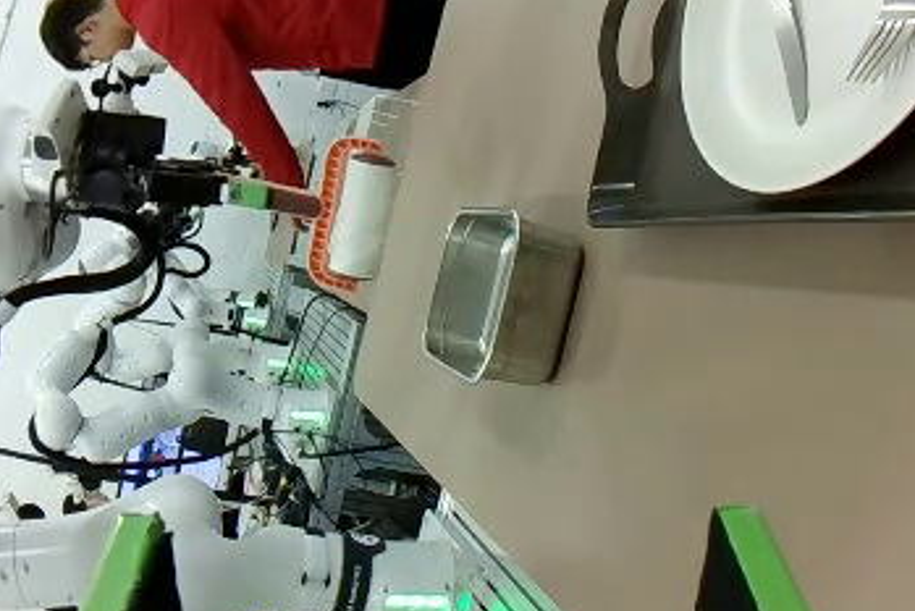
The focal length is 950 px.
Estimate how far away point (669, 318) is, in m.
0.55
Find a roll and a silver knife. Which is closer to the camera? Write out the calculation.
Roll: at (370, 174), depth ~ 81.3 cm
Silver knife: at (785, 17), depth ~ 45.4 cm
Compare the depths: 45.4 < 81.3
Closer to the camera: silver knife
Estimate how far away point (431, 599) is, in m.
1.11
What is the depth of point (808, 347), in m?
0.42
